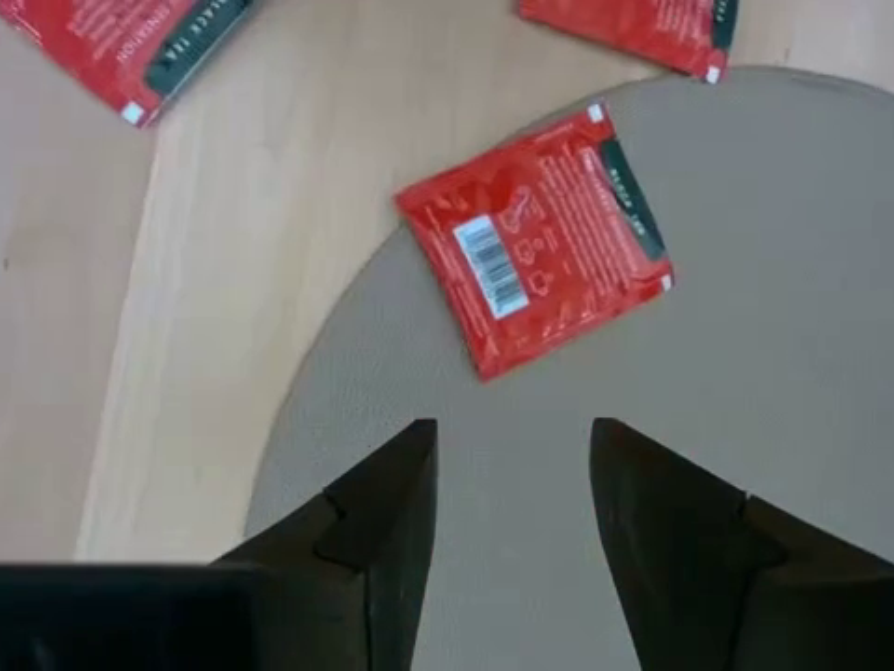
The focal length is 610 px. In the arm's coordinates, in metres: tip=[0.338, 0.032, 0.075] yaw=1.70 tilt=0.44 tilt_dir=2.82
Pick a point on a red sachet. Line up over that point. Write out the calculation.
Red sachet: at (531, 220)
Where the gripper would land: (447, 416)
Offset right in the picture ≈ 0.025 m
Offset up in the picture ≈ 0.061 m
Picture right, in the arm's axes = (cos(yaw), sin(yaw)) = (cos(1.70), sin(1.70)) = (-0.129, 0.992)
Picture up, in the arm's axes = (-sin(yaw), cos(yaw)) = (-0.992, -0.129)
Move = offset right * picture right + offset up * picture up = 0.025 * (-0.129, 0.992) + 0.061 * (-0.992, -0.129) = (-0.064, 0.017) m
Goal = tip + move = (0.338, 0.032) + (-0.064, 0.017) = (0.274, 0.049) m
Distance to move = sqrt((-0.064)^2 + 0.017^2) = 0.066 m
Lined up before the move (within 0.02 m)? 0.066 >= 0.02, so no
